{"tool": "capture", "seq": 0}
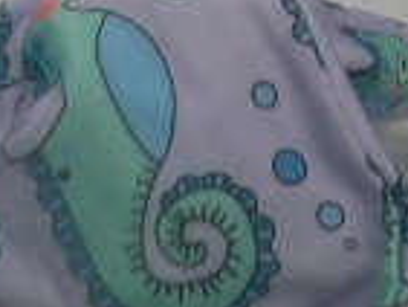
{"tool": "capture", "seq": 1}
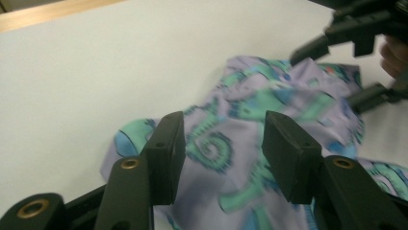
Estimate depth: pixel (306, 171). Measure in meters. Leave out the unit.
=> 0.072
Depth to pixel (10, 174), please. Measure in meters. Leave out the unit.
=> 0.152
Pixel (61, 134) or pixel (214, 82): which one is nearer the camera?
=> pixel (61, 134)
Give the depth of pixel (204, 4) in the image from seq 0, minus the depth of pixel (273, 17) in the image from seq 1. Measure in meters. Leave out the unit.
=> -0.223
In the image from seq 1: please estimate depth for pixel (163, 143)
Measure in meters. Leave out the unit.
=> 0.074
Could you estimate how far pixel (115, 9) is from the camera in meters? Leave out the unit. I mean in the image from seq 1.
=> 0.333
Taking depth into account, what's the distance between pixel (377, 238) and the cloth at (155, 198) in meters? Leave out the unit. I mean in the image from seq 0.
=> 0.049
